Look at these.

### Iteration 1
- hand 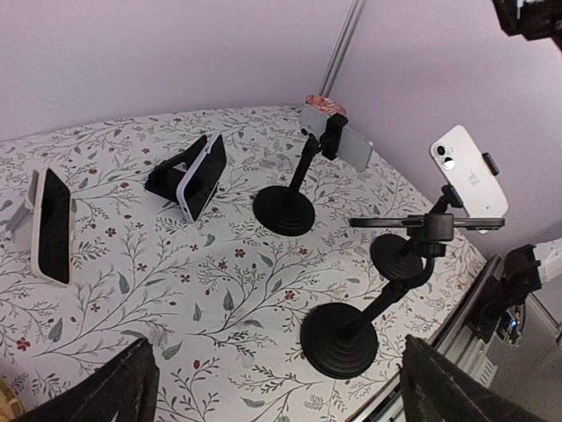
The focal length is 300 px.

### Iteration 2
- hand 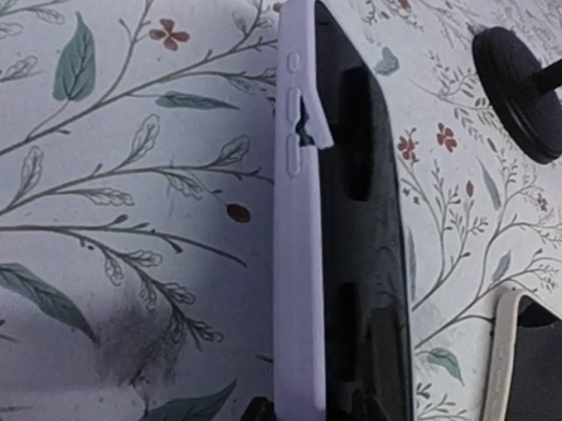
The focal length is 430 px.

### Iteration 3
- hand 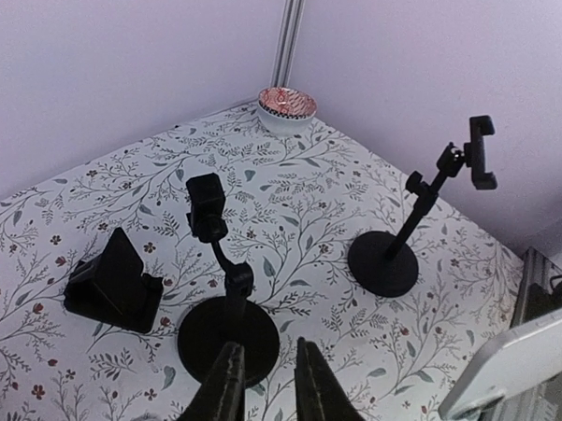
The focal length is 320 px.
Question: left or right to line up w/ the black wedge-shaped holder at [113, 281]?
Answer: left

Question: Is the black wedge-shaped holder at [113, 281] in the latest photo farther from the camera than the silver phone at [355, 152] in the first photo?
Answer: nope

